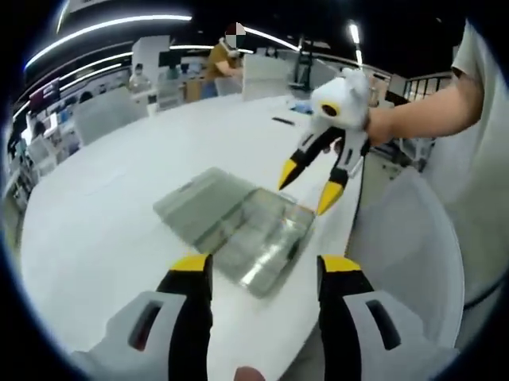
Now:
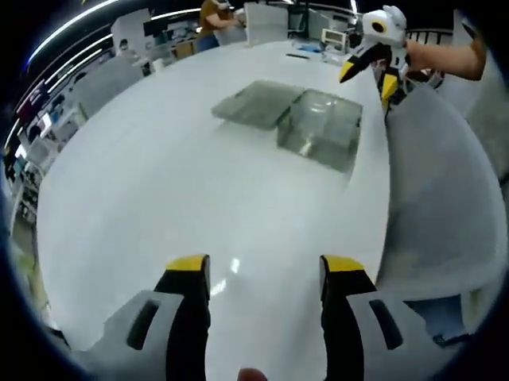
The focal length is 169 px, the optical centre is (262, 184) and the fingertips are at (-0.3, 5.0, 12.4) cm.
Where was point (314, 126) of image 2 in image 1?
[251, 240]
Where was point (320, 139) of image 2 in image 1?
[251, 256]
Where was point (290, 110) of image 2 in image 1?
[226, 219]
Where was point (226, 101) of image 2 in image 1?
[169, 195]
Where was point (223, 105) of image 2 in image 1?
[162, 202]
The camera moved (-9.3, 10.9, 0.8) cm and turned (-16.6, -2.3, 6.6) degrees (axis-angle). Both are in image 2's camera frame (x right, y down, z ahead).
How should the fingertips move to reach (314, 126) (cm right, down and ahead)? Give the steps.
Match in image 1: (251, 240)
Lens distortion: too large to triangulate
Estimated depth: about 25.5 cm
Right of the camera: about 8.6 cm
Down from the camera: about -9.5 cm
From the fingertips = (right, down, depth) - fingertips = (8.6, -9.5, 25.5) - (-0.3, 5.0, 12.4) = (8.9, -14.5, 13.1) cm
Between the fingers? no
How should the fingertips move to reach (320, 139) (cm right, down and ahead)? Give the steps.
Match in image 1: (251, 256)
Lens distortion: too large to triangulate
Estimated depth: about 25.2 cm
Right of the camera: about 9.3 cm
Down from the camera: about -7.3 cm
From the fingertips = (right, down, depth) - fingertips = (9.3, -7.3, 25.2) - (-0.3, 5.0, 12.4) = (9.6, -12.3, 12.8) cm
Between the fingers? no
